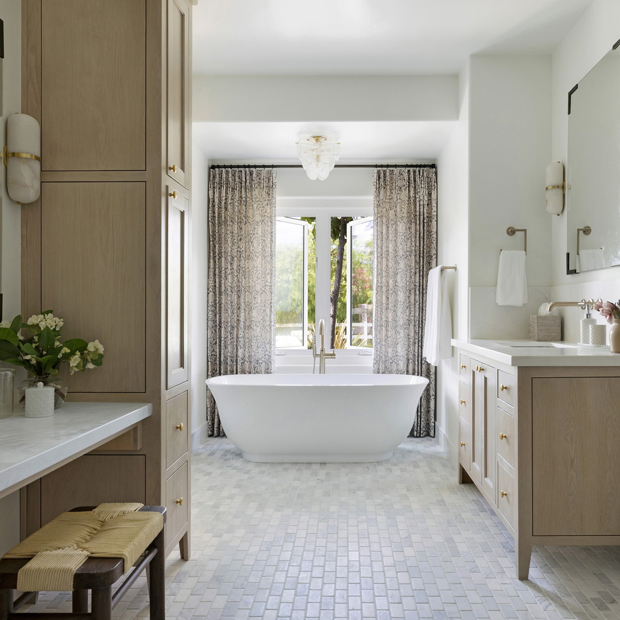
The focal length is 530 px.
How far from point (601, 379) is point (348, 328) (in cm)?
288

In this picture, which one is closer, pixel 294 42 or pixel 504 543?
pixel 504 543

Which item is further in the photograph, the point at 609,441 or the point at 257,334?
the point at 257,334

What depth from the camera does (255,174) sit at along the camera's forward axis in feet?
15.4

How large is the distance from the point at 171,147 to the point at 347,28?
163 centimetres

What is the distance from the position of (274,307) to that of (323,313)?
49 centimetres

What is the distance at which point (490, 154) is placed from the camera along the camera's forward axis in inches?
136

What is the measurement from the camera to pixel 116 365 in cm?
206

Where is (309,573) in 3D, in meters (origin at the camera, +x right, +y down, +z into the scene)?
(0.00, 1.12, 2.25)

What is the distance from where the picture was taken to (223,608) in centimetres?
197

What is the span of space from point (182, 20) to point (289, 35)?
3.53 feet

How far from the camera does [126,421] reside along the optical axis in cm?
183

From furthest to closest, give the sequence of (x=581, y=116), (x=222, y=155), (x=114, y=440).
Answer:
(x=222, y=155)
(x=581, y=116)
(x=114, y=440)

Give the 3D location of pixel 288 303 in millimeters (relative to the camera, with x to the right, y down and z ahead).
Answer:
(-201, -62, 4953)

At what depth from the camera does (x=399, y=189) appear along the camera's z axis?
4672mm

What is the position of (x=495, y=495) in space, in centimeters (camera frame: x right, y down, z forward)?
(89, 89, 255)

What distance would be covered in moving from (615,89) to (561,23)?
0.73 meters

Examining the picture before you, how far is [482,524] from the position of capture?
2768mm

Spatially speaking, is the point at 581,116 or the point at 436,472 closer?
the point at 581,116

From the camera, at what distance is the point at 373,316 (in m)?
4.70

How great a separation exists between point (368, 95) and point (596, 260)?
1943 mm

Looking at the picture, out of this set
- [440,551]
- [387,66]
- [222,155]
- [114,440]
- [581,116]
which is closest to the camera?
[114,440]

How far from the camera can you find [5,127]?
2.00 metres
